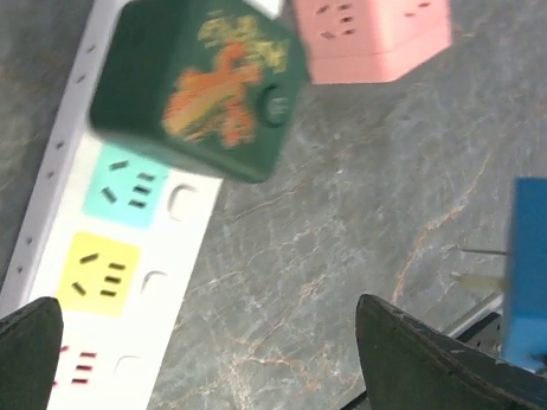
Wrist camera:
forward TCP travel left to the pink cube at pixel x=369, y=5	17 cm
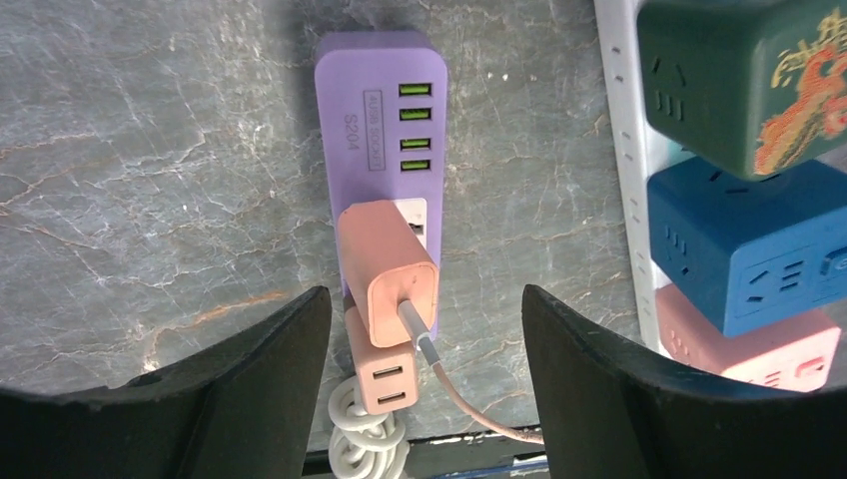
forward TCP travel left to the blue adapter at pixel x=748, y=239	2 cm
